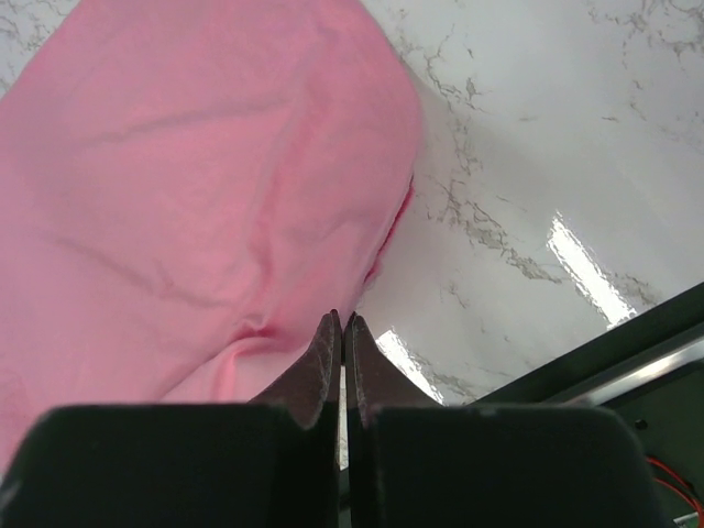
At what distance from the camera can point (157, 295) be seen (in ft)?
1.266

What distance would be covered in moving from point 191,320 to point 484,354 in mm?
245

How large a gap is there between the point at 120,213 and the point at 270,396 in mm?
375

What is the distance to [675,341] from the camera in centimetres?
24.7

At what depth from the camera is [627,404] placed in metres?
0.251

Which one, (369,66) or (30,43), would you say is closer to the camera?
(369,66)

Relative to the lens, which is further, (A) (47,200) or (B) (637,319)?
(A) (47,200)

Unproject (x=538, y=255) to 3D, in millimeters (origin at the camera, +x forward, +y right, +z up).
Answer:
(268, 118, 6)

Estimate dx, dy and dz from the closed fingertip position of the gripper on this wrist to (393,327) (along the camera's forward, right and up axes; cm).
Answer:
(15.9, 3.3, -2.4)

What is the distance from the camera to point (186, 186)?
14.24 inches

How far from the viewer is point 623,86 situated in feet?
0.793

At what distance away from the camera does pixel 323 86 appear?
307 millimetres

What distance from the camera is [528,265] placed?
271 millimetres

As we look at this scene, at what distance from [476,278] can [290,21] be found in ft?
0.747

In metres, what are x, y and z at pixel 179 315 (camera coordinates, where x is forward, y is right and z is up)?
(0.379, -0.150, -0.044)

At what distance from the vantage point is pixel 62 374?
444 millimetres

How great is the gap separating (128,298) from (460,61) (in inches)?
13.60

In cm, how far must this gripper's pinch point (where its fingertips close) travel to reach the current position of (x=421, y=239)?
15.8

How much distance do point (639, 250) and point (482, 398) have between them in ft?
0.439

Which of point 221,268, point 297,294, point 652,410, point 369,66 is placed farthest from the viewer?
point 221,268

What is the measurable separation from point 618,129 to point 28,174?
1.705 ft

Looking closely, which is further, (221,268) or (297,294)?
(221,268)

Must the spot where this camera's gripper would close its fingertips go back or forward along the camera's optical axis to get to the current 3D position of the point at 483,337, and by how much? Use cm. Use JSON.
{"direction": "forward", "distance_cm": 13.7}

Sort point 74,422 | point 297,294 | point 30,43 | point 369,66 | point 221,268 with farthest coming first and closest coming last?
1. point 30,43
2. point 221,268
3. point 297,294
4. point 369,66
5. point 74,422

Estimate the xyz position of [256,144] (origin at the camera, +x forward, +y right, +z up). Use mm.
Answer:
(333, -72, 93)

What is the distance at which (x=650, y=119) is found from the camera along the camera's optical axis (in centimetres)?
23.9

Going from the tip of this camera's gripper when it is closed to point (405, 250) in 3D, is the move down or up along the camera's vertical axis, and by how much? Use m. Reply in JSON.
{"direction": "up", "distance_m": 0.031}
